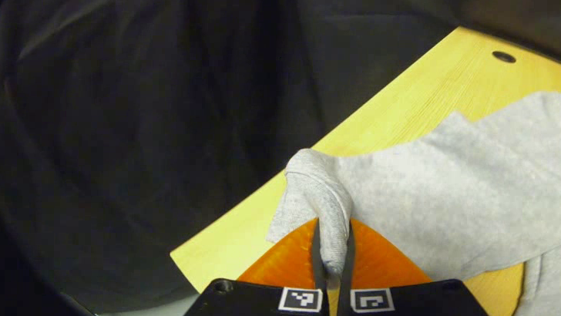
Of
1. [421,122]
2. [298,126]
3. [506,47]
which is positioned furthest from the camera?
[298,126]

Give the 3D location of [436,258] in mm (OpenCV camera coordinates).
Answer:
(104, 90, 140)

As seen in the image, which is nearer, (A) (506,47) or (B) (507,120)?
(B) (507,120)

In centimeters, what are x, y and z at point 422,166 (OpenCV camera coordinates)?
(12.4, 1.3, 19.3)

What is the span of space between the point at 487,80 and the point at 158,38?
1.719 feet

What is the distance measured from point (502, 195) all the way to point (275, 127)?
0.556 m

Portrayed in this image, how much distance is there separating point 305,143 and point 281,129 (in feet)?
0.395

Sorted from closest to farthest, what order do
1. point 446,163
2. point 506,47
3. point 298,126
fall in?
1. point 446,163
2. point 506,47
3. point 298,126

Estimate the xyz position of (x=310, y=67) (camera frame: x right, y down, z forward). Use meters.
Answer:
(0.076, -0.275, 0.618)

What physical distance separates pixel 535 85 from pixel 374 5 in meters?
0.404

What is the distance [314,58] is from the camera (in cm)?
59.7

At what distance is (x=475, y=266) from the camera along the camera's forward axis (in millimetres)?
124

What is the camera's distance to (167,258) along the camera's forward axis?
1.840 feet

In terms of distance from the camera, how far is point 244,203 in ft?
0.729

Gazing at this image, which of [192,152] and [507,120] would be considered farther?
[192,152]

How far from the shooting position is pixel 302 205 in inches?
6.73

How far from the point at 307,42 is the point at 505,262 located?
0.639 meters

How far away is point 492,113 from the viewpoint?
0.208m

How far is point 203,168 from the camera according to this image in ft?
1.736

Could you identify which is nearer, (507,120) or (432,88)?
(507,120)

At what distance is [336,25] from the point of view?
0.502 meters

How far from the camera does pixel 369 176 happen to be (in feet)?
0.658

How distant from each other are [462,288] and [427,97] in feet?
0.913
